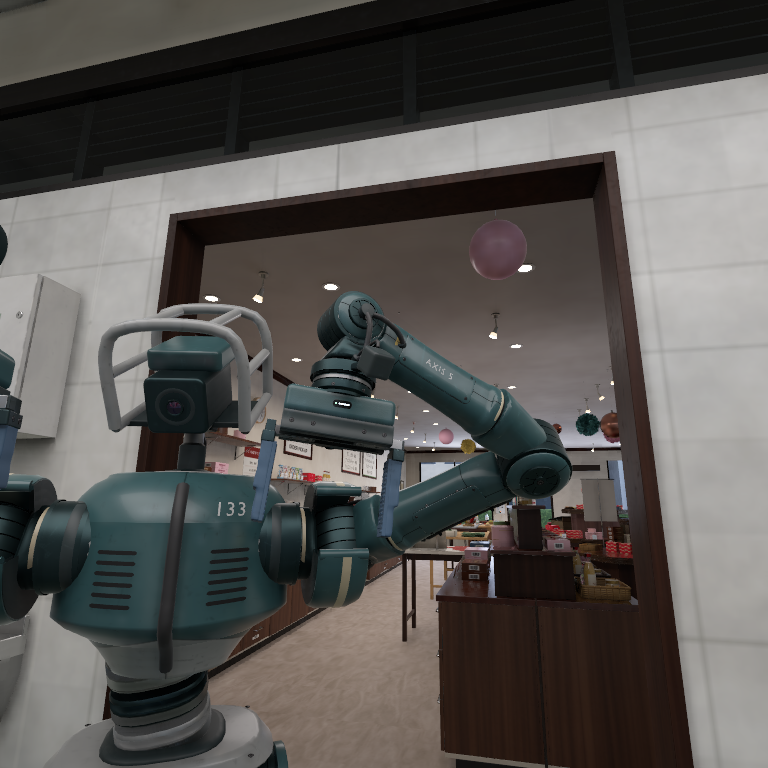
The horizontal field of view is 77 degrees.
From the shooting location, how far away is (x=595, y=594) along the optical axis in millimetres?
2324

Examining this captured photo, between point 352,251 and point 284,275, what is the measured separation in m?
0.614

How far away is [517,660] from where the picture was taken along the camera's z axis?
2.253 m

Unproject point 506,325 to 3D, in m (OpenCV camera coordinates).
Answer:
(1.110, -0.530, 4.340)

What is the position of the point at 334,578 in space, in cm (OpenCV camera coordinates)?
(-6.6, 25.9, 63.9)

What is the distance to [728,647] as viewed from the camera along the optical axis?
0.937 m

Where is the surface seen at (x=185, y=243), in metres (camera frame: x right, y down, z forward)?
(-0.636, -0.450, 1.534)

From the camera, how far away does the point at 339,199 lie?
1.383 meters

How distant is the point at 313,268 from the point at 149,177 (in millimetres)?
1762

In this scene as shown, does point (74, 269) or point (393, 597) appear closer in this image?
point (74, 269)

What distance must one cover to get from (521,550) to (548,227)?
5.967 ft

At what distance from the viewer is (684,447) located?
1.038 m

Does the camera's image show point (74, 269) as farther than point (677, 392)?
Yes

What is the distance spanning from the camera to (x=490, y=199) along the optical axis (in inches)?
54.21

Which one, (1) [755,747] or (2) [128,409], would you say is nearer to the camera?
(1) [755,747]

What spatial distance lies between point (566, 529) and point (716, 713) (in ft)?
27.289

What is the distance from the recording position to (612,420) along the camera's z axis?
17.791 feet

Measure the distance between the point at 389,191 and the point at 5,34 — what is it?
74.93 inches

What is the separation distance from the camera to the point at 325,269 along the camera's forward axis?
3.335 metres

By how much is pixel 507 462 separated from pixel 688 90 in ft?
4.051

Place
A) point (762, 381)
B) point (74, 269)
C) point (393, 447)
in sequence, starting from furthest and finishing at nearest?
point (74, 269) → point (762, 381) → point (393, 447)

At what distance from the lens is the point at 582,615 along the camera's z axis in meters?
2.237

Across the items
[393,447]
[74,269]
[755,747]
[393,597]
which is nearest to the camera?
[393,447]
